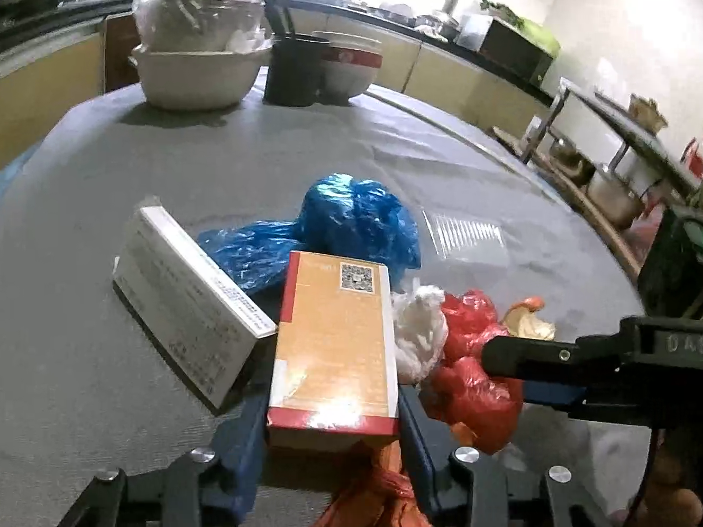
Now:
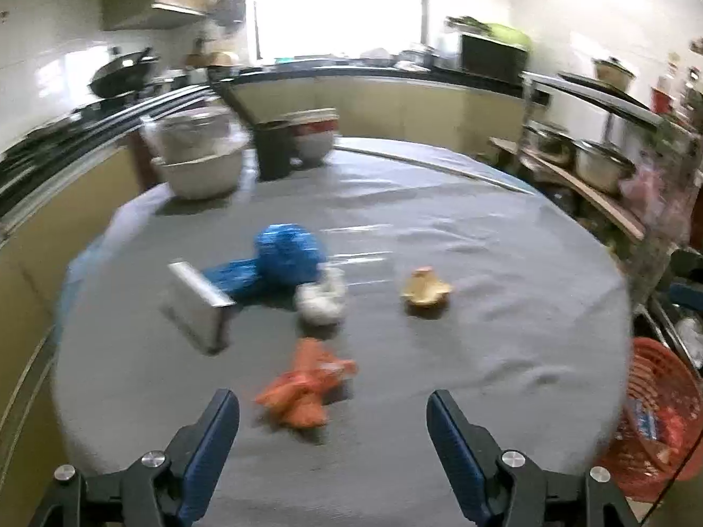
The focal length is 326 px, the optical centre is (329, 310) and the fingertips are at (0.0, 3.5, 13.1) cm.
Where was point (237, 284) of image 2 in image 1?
[271, 274]
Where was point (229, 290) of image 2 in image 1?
[255, 286]
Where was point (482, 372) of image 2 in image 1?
[577, 439]
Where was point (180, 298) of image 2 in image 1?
[149, 277]
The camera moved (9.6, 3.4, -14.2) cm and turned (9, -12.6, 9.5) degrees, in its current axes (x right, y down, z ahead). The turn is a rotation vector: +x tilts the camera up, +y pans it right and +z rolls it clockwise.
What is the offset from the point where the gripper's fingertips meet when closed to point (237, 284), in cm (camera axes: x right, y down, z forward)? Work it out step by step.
Match in image 1: (271, 274)
Lens distortion: small
Corrected for the turn = (271, 274) rotated by (-9, 12.6, -9.5) degrees = (342, 329)
Shift in x = 342 - 237 = 105 px
Pixels from centre = 342 - 329 = 13 px
Depth = (focal length × move right - pixels from centre × move ahead) / shift = (326 × 9.6 - 13 × (-14.2)) / 105 = (3129.6 - (-184.6)) / 105 = 3314.2 / 105 = 31.6 cm
Right of the camera ≈ -9.1 cm
Down from the camera ≈ -2.6 cm
From the fingertips = (right, down, depth) - fingertips = (-9.1, -2.6, 31.6) - (0.0, 3.5, 13.1) = (-9.1, -6.1, 18.5) cm
Between the fingers? no
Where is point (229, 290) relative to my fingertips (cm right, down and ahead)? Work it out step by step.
Match in image 1: (255, 286)
Lens distortion: small
Corrected for the turn = (255, 286) rotated by (-9, 12.6, -9.5) degrees = (329, 344)
Shift in x = 329 - 229 = 100 px
Pixels from centre = 329 - 329 = 0 px
Depth = (focal length × move right - pixels from centre × move ahead) / shift = (326 × 9.6 - 0 × (-14.2)) / 100 = (3129.6 - 0) / 100 = 3129.6 / 100 = 31.3 cm
Right of the camera ≈ -9.9 cm
Down from the camera ≈ -2.0 cm
From the fingertips = (right, down, depth) - fingertips = (-9.9, -2.0, 31.3) - (0.0, 3.5, 13.1) = (-9.9, -5.5, 18.2) cm
Between the fingers? no
